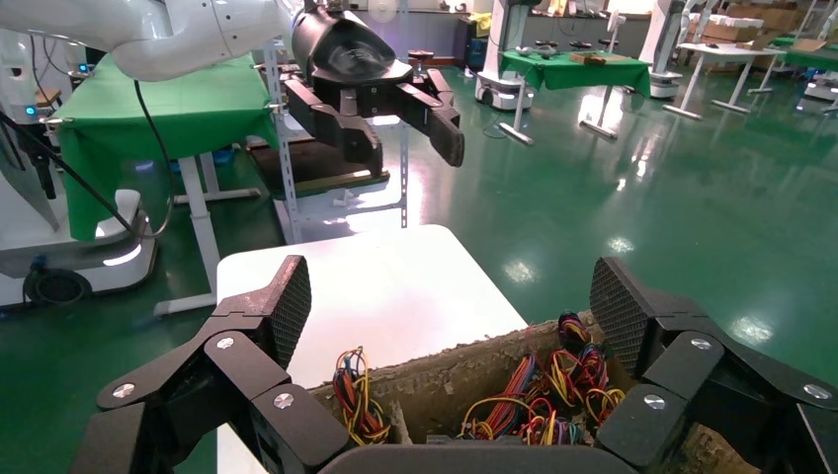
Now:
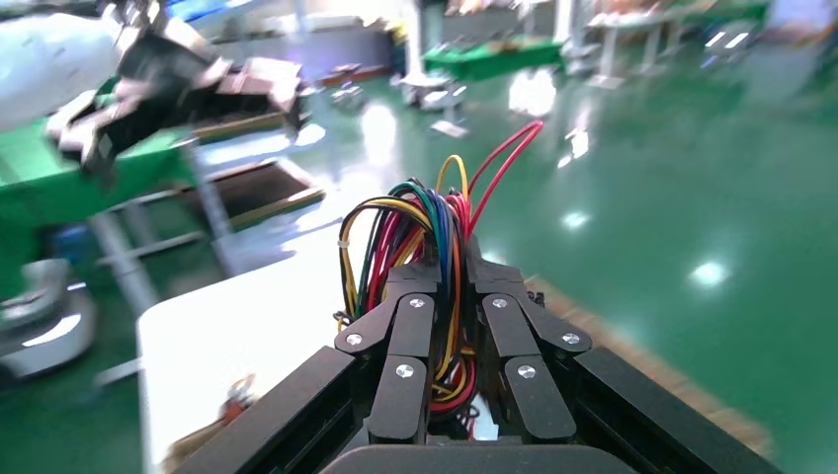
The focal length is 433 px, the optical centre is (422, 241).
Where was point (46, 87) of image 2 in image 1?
[211, 47]
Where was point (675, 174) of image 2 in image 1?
[741, 220]
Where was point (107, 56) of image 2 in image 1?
[266, 29]
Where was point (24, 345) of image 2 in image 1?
[97, 263]
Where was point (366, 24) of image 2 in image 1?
[452, 10]
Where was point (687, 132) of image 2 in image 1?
[761, 179]
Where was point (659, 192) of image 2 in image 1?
[720, 235]
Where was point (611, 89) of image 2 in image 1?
[686, 119]
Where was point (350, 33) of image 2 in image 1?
[431, 18]
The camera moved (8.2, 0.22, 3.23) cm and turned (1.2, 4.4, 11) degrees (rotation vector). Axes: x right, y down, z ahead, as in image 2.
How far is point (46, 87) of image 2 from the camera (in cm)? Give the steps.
Same point in image 1: (211, 47)
Lens distortion: small
Corrected for the turn = (211, 47) rotated by (-1.2, -4.4, -11) degrees = (136, 98)
Parallax in x = 136 - 46 = 90 px
Pixels from centre = 136 - 422 = -286 px
Depth = (focal length * move right - pixels from centre * move ahead) / parallax = (433 * 8.2 - (-286) * 3.23) / 90 = (3550.6 - (-923.78)) / 90 = 4474.38 / 90 = 49.7 cm
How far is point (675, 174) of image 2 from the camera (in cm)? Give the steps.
Same point in image 1: (741, 220)
Lens distortion: small
Corrected for the turn = (741, 220) rotated by (-1.2, -4.4, -11) degrees = (684, 176)
Parallax in x = 684 - 675 = 9 px, too small to triangulate
Estimated depth ≈ 280.2 cm
